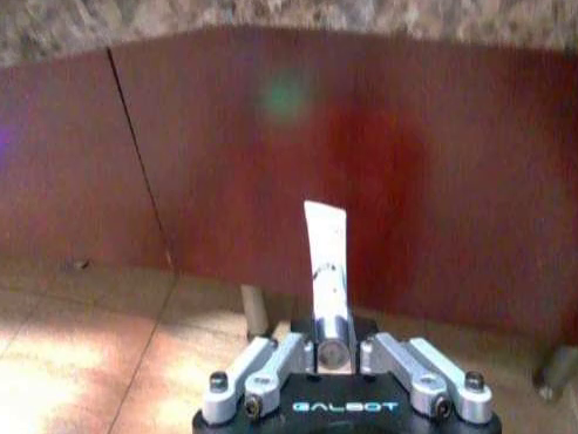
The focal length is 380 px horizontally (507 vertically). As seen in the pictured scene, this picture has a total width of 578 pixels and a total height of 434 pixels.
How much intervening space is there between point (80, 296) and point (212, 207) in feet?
1.761

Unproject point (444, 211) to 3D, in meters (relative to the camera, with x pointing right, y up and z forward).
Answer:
(0.215, 0.005, 0.513)

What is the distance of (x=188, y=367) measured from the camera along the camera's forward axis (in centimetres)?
82.9

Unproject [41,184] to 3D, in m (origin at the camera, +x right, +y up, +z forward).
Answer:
(-0.412, 0.041, 0.663)

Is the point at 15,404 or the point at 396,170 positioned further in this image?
the point at 15,404

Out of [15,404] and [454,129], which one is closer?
[454,129]

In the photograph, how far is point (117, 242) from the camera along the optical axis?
0.700m

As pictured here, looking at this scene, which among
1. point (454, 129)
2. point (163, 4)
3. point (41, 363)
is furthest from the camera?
point (41, 363)

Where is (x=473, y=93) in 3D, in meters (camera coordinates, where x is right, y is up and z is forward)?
(0.209, 0.105, 0.419)

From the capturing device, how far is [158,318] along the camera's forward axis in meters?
0.903

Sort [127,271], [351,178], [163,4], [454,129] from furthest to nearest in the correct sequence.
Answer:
[127,271]
[351,178]
[454,129]
[163,4]

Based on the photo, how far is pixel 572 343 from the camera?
59.1 cm

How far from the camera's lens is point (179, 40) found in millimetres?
469

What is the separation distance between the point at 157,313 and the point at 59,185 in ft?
1.111

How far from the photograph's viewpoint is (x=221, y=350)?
2.788ft

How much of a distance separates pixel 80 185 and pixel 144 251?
0.431ft

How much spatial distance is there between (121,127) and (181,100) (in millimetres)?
107

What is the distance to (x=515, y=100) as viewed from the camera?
0.412m

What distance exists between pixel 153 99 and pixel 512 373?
79.0 cm

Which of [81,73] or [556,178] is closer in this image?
[556,178]

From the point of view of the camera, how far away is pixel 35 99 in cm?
56.9

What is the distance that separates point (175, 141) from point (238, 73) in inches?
5.36

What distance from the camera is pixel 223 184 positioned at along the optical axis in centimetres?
57.7
